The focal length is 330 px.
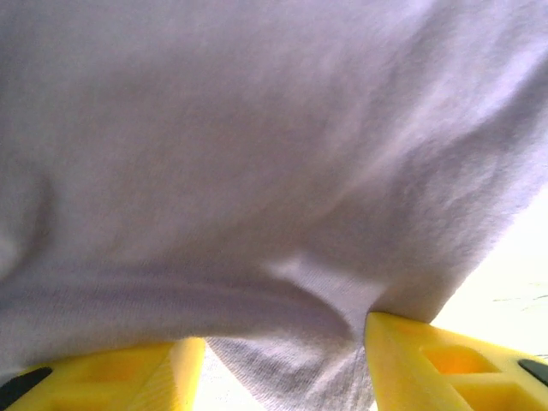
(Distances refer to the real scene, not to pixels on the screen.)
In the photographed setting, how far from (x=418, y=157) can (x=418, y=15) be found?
1.21 inches

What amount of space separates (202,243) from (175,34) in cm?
4.4

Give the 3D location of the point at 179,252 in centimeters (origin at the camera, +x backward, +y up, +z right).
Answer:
(-7.8, -1.1, -2.3)

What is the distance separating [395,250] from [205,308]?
1.97 inches

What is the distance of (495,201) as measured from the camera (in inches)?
3.29

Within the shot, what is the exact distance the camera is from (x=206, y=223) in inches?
2.97

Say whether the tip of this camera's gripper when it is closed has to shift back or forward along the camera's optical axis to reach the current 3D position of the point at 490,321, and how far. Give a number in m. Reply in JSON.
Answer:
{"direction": "forward", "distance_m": 0.025}

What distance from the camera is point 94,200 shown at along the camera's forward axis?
0.228 feet

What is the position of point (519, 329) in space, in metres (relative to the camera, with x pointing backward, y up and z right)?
(-0.125, -0.047, 0.092)

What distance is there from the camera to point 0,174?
0.207 ft

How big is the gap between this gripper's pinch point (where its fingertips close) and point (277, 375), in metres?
0.015

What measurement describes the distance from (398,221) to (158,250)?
0.059m

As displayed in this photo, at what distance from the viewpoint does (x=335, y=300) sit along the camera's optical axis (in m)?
0.091

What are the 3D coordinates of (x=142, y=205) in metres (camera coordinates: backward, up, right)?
(-0.072, 0.000, -0.029)

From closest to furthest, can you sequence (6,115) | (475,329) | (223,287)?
(6,115) → (223,287) → (475,329)

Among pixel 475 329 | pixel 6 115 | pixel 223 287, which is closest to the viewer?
pixel 6 115

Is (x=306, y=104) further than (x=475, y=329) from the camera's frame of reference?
No

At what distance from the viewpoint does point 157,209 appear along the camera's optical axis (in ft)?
0.239

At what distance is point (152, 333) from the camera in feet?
0.242

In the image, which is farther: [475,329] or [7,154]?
[475,329]

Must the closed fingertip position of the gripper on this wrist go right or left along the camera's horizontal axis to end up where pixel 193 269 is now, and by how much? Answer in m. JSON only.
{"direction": "left", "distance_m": 0.022}

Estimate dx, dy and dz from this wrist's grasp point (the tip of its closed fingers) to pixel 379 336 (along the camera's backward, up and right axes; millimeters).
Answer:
(14, 3, 23)

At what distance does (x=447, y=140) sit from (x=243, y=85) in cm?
5.0

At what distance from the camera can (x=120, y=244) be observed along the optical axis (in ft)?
0.244

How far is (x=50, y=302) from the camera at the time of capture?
0.235 feet

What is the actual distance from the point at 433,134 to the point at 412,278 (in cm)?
3.8
